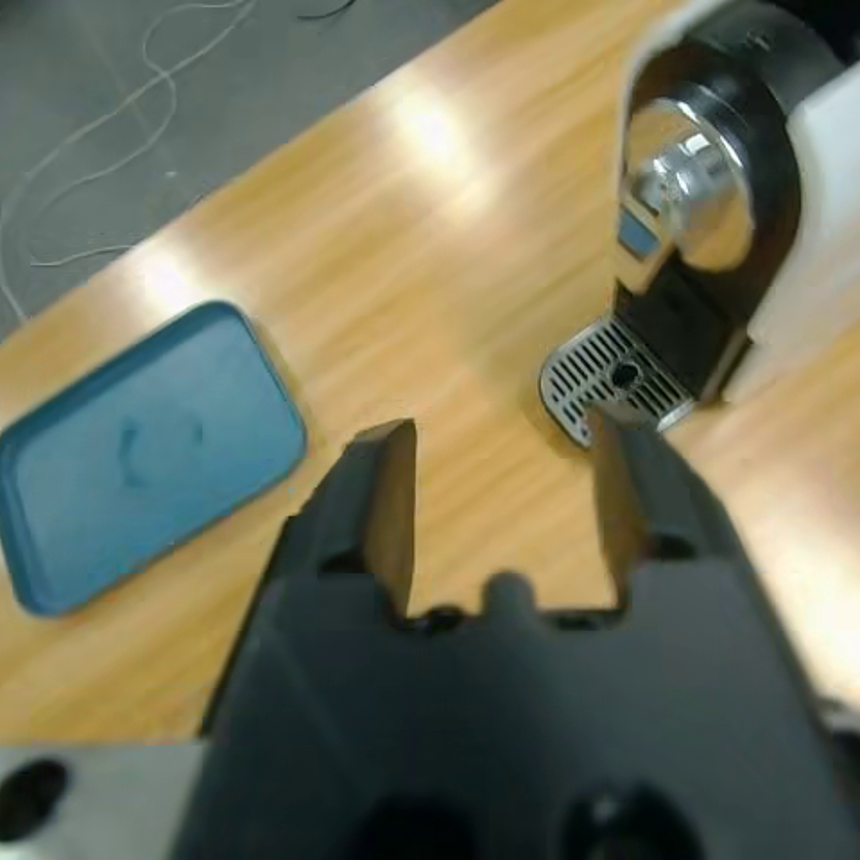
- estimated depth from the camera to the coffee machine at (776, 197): 17.6 cm
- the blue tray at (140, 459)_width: 24.3 cm
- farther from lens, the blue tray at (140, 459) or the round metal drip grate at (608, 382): the blue tray
